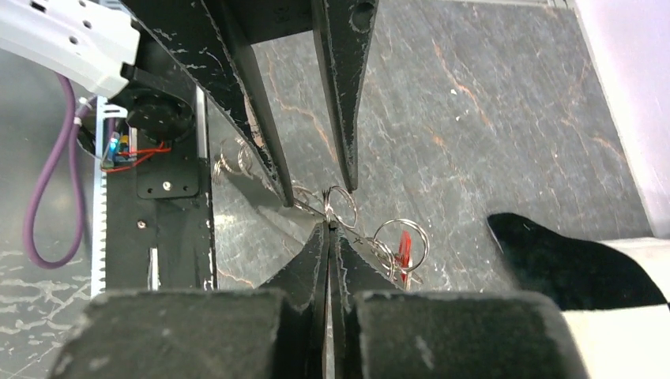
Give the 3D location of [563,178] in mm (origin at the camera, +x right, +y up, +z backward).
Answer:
(379, 21, -558)

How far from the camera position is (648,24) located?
58.4 cm

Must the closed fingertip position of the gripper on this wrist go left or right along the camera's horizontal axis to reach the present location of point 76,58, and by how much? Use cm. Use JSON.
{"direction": "left", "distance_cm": 19.7}

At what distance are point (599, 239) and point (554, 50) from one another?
352 mm

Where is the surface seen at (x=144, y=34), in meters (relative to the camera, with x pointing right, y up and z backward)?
(-0.172, 0.143, -0.309)

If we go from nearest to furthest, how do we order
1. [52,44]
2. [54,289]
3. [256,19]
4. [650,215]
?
[256,19] < [52,44] < [54,289] < [650,215]

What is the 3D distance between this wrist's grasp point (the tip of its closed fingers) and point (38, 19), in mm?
267

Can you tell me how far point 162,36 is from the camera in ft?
0.317

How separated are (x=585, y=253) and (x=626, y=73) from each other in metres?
0.426

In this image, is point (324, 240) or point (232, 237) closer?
point (324, 240)

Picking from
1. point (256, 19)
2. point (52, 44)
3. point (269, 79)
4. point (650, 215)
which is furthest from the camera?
point (650, 215)

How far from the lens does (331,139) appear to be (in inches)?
19.00

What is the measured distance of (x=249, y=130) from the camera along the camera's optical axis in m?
0.128

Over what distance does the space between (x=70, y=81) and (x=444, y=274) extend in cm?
54.3

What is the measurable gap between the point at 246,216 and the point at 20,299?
0.244 meters

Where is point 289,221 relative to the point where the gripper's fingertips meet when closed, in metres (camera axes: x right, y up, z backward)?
(-0.055, -0.023, -0.290)

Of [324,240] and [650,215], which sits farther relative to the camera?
[650,215]

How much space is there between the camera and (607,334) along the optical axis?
14.74 inches

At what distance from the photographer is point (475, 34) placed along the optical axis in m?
0.596

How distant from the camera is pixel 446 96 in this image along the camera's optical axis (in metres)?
0.546

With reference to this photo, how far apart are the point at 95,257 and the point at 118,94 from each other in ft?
0.634

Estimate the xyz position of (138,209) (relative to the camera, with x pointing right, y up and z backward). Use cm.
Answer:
(-22.9, -2.2, -39.9)

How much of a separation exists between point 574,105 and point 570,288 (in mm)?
369

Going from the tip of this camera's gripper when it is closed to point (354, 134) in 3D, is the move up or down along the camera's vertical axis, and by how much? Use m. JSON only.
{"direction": "up", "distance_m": 0.039}

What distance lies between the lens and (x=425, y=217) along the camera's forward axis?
19.05 inches

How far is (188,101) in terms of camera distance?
1.081 feet

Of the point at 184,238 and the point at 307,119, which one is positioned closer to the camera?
the point at 184,238
